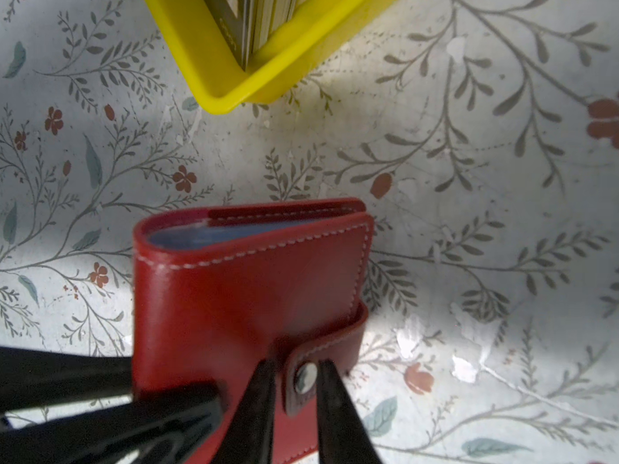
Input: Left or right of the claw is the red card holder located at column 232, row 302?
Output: Left
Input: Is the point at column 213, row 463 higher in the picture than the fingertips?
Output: No
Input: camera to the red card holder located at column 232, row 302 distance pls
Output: 77 millimetres
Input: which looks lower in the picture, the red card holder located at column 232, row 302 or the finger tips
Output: The finger tips
